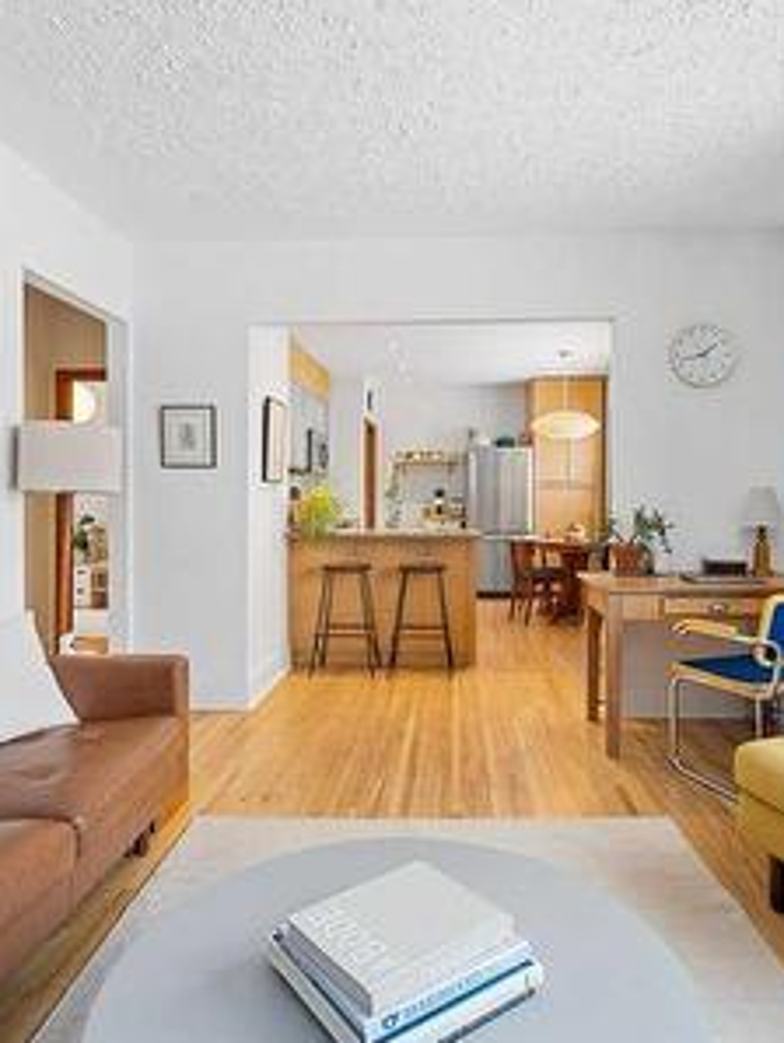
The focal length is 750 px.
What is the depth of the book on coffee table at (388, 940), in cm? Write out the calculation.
Edge pixels: (327, 989), (500, 906)
True size ≈ 28.7 cm
Apparent size = √((500 - 327)² + (989 - 906)²) = 192 px
Depth = focal length × true size / apparent size = 750 × 28.7 / 192 = 112.1 cm
